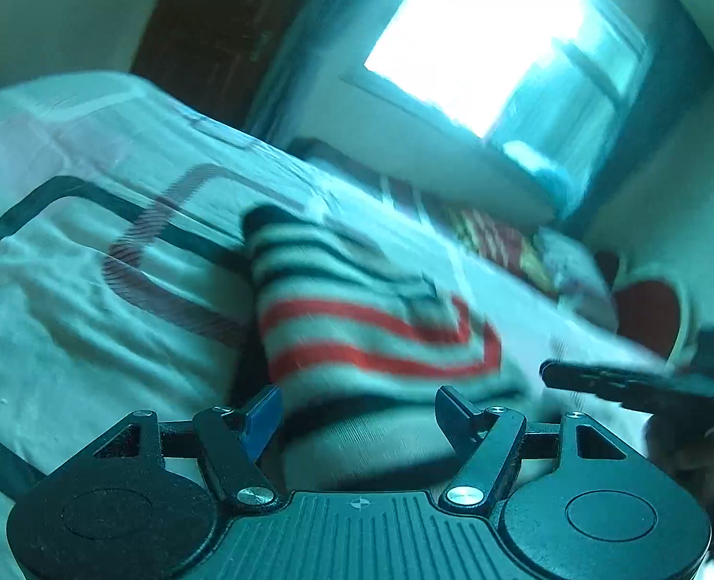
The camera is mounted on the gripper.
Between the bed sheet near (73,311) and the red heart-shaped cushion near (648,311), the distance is 227.0 cm.
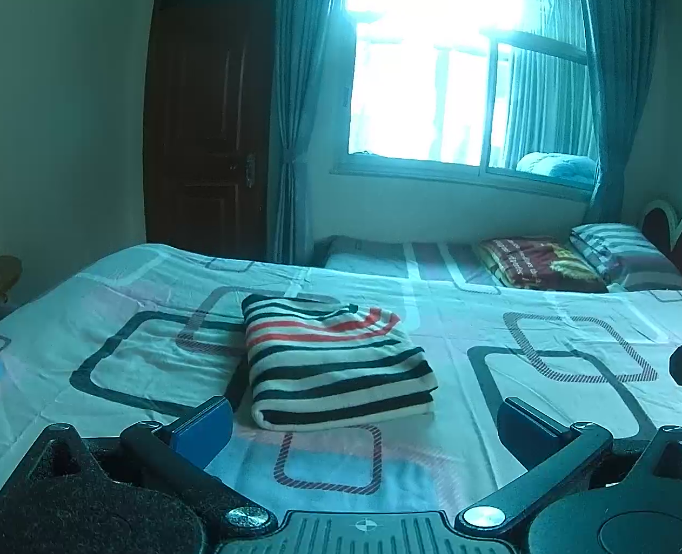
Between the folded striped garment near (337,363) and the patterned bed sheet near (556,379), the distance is 31.5 cm.
